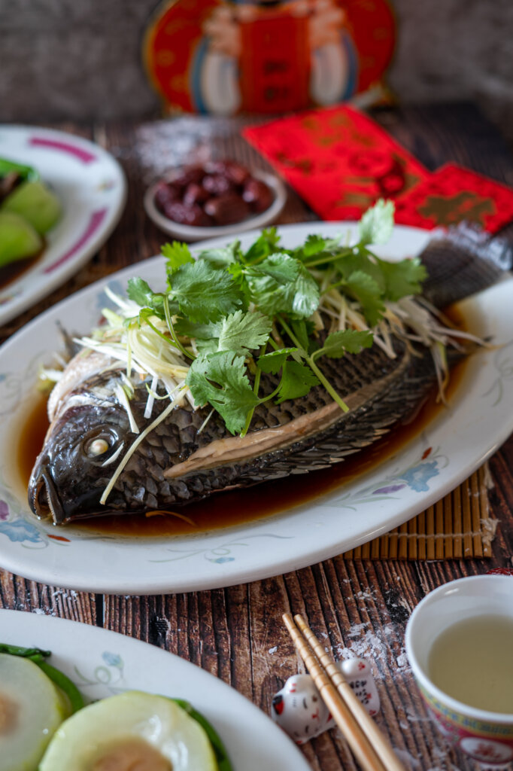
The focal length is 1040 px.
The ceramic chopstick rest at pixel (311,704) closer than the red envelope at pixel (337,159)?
yes
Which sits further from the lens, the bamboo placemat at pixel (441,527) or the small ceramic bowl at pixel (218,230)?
small ceramic bowl
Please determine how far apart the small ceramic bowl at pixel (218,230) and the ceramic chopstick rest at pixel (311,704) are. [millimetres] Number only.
365
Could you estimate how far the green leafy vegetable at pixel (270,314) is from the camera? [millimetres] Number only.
523
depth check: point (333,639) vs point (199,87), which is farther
point (199,87)
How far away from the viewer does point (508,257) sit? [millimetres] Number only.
612
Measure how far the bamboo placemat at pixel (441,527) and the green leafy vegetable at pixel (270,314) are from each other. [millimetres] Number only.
136
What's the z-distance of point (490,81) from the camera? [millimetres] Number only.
963
